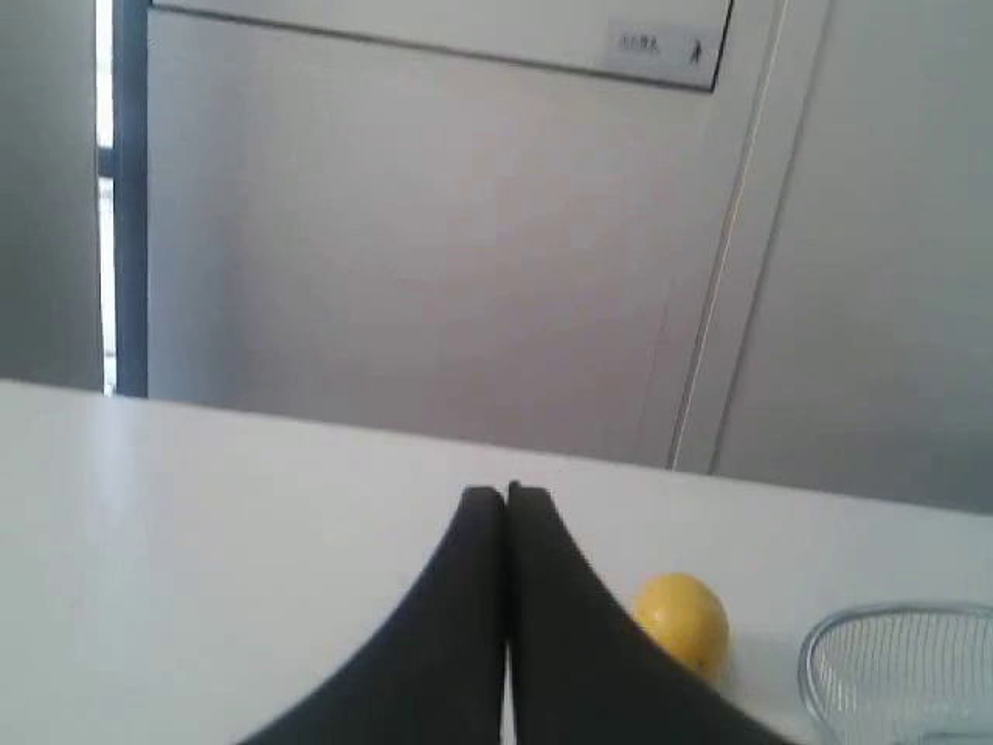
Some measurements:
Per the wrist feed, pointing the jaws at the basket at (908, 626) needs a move down.
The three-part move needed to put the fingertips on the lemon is 11 cm to the right, 24 cm down and 26 cm forward.
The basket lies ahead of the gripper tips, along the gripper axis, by 26 cm.
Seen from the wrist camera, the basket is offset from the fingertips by 24 cm to the right.
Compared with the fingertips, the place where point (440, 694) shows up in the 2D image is lower.
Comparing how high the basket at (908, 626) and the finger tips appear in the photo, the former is lower.
